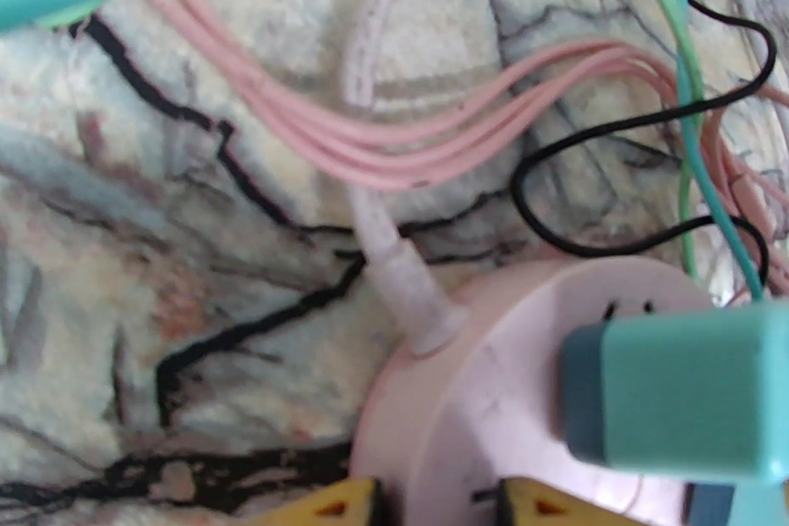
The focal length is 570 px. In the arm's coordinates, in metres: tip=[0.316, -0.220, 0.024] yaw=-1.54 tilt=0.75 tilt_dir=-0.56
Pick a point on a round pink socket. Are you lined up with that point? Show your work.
Round pink socket: at (474, 397)
Spot straight below the gripper: (413, 482)
Gap right in the image ≈ 0.008 m
Gap up in the image ≈ 0.017 m
Image right, in the arm's axes = (cos(yaw), sin(yaw)) = (cos(-1.54), sin(-1.54)) = (0.031, -1.000)
Image up, in the arm's axes = (-sin(yaw), cos(yaw)) = (1.000, 0.031)
Move = gap right × image right + gap up × image up = 0.008 × (0.031, -1.000) + 0.017 × (1.000, 0.031) = (0.017, -0.007) m
New position = tip + move = (0.316, -0.220) + (0.017, -0.007) = (0.333, -0.227) m
Distance to move = √(0.017² + (-0.007)²) = 0.018 m
Lined up (within 0.02 m)? 0.018 < 0.02, so yes
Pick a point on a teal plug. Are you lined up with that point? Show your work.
Teal plug: at (693, 388)
Spot straight below the gripper: (413, 482)
Gap right in the image ≈ 0.025 m
Gap up in the image ≈ 0.019 m
Image right, in the arm's axes = (cos(yaw), sin(yaw)) = (cos(-1.54), sin(-1.54)) = (0.031, -1.000)
Image up, in the arm's axes = (-sin(yaw), cos(yaw)) = (1.000, 0.031)
Move = gap right × image right + gap up × image up = 0.025 × (0.031, -1.000) + 0.019 × (1.000, 0.031) = (0.020, -0.024) m
New position = tip + move = (0.316, -0.220) + (0.020, -0.024) = (0.336, -0.244) m
Distance to move = √(0.020² + (-0.024)²) = 0.031 m
Lined up (within 0.02 m)? 0.031 ≥ 0.02, so no
